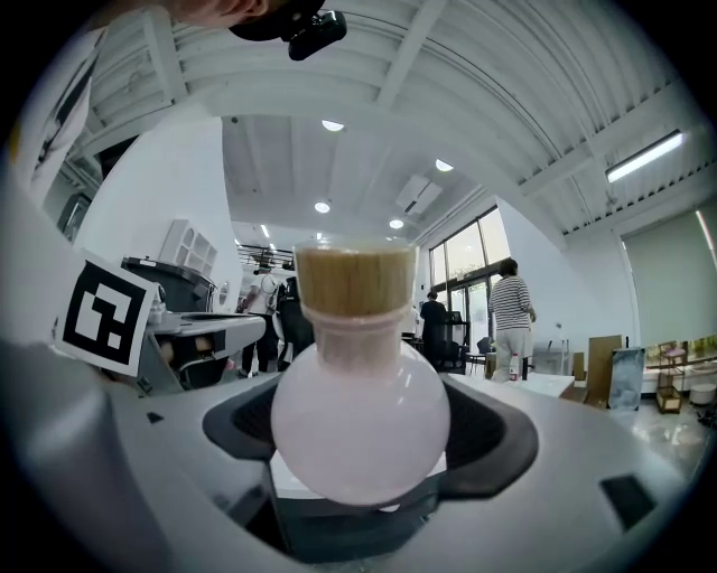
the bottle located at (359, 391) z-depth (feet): 0.2
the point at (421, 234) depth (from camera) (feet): 19.5
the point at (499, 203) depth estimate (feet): 11.1
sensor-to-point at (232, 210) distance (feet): 17.9
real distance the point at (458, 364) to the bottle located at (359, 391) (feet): 7.2
